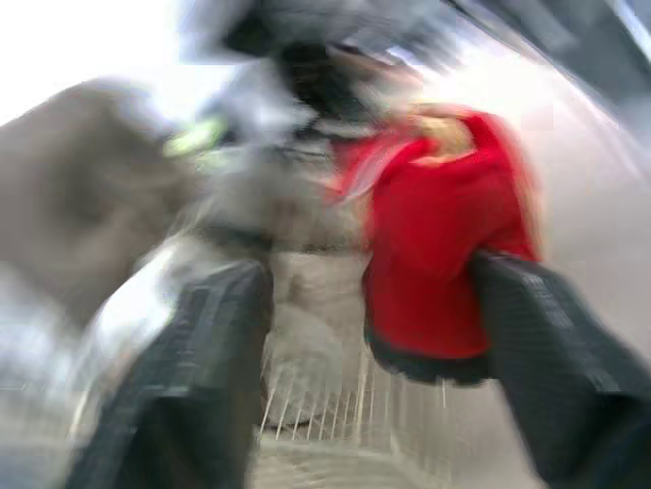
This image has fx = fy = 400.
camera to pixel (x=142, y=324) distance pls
Approximately 18.8 centimetres.
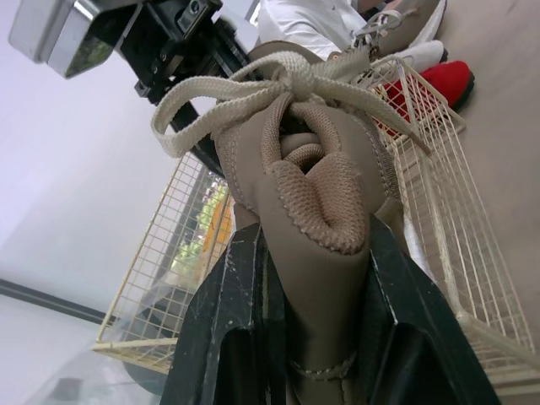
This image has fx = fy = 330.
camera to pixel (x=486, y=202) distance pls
Approximately 26.5 centimetres.
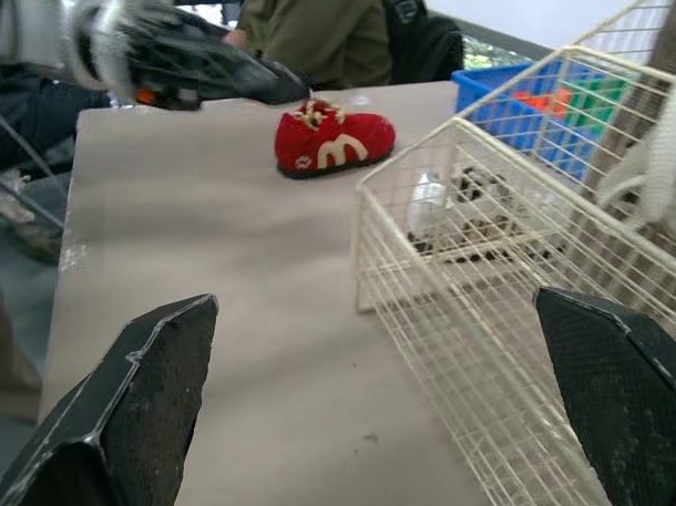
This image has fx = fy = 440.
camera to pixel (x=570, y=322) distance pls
Approximately 8.7 centimetres.
